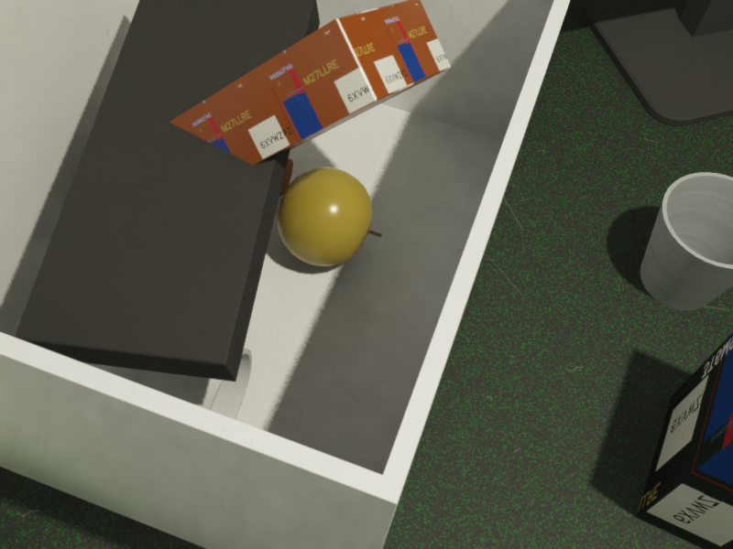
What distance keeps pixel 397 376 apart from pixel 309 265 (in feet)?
0.361

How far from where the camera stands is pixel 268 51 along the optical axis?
0.490 meters

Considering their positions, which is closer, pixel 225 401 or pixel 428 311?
pixel 225 401

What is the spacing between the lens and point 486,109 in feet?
2.180

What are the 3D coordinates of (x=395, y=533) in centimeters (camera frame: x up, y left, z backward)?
(-16.4, -1.8, -51.1)

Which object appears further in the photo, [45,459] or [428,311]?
[428,311]

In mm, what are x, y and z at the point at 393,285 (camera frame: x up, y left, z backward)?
(-8, -20, -605)

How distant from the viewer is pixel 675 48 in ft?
2.474

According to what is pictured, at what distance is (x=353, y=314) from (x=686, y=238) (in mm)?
267

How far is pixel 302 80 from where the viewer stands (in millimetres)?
417

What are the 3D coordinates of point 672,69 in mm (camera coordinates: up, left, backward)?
(186, -278, -738)

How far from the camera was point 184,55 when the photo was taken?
49.3 centimetres

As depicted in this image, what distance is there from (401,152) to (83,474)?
36.1 centimetres

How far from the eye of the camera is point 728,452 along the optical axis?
41.7cm

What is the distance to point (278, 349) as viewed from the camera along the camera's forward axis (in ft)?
1.872

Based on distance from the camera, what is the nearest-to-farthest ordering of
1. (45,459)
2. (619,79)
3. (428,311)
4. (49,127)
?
(45,459), (49,127), (428,311), (619,79)

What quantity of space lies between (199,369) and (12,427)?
0.335 ft

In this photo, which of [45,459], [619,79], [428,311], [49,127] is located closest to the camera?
[45,459]

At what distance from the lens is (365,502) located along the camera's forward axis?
312mm

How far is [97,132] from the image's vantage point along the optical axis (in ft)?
1.544

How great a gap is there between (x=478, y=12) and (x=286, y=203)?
0.199m

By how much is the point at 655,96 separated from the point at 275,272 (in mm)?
377

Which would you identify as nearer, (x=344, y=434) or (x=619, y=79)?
(x=344, y=434)
